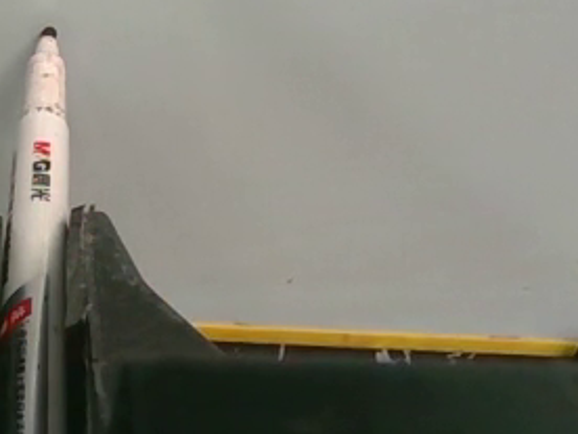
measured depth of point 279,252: 245 mm
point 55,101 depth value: 163 mm
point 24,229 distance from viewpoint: 134 mm
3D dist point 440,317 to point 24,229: 163 mm
